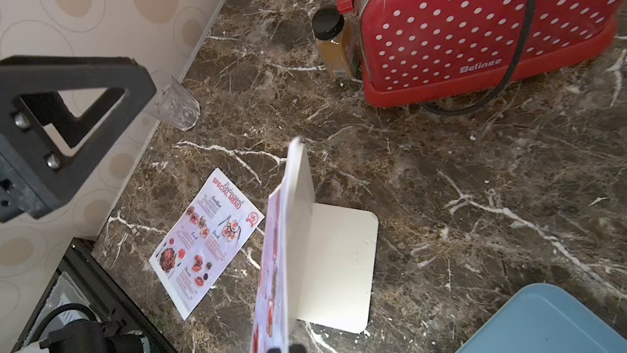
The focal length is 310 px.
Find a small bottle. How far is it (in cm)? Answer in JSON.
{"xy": [334, 29], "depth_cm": 40.9}
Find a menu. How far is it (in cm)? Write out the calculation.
Location: (194, 253)
Opposite edges: (166, 290), (240, 191)
Span in pixels = √((240 − 166)² + (290 − 191)²) = 124 px
Actual span ≈ 20.9 cm
Depth = focal length × actual span / span in pixels = 310 × 20.9 / 124 = 52.2 cm
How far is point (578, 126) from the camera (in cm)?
35.2
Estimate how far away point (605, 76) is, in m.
0.354
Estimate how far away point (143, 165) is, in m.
0.653
